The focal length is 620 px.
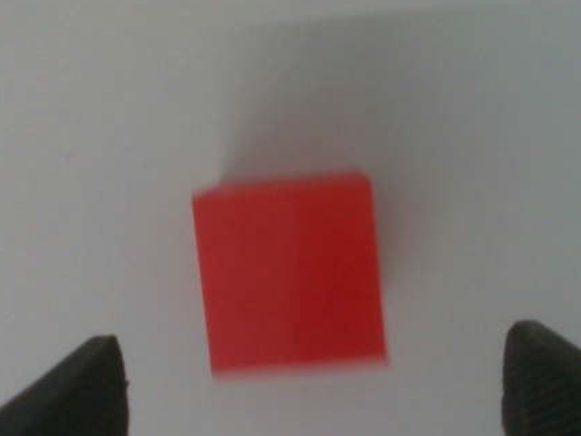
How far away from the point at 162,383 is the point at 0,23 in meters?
0.137

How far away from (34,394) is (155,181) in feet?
0.425

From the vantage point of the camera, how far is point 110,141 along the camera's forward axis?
0.713ft

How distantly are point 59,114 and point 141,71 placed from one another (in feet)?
0.106

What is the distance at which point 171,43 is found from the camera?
8.44 inches

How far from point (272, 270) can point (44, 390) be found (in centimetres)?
7.9

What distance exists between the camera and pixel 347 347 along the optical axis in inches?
6.61

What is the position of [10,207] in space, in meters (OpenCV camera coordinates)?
(-0.098, -0.004, 0.220)

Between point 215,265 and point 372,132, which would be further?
point 372,132

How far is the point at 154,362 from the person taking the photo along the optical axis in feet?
0.731

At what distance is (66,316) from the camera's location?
0.730 feet

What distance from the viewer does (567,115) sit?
21.2 cm

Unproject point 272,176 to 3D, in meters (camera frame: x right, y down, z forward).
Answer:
(-0.006, -0.015, 0.216)

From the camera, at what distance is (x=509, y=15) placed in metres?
0.211

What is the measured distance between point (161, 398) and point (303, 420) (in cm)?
5.2

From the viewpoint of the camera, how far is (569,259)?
216 millimetres

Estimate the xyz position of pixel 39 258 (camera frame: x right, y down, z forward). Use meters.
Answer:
(-0.089, 0.014, 0.221)

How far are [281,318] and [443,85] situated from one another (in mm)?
102

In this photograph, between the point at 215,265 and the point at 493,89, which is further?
the point at 493,89

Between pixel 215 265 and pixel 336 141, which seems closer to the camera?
pixel 215 265

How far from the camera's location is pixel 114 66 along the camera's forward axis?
216mm
